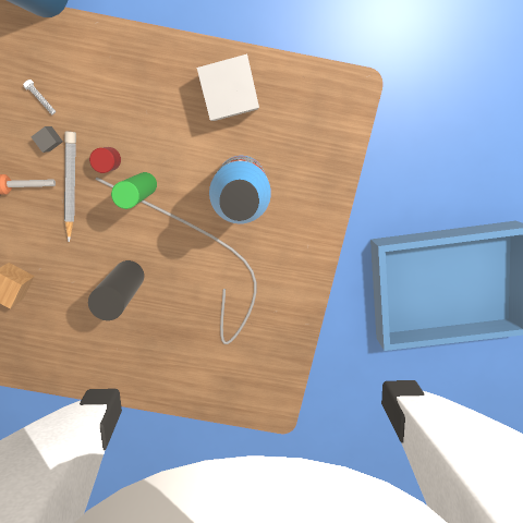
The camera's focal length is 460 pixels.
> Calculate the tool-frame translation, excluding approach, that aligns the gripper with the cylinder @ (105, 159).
left by 136 millimeters, then up by 33 millimeters
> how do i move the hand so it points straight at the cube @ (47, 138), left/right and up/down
left by 195 millimeters, then up by 53 millimeters
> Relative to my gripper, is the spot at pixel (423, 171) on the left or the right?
right
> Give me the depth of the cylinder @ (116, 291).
428 millimeters
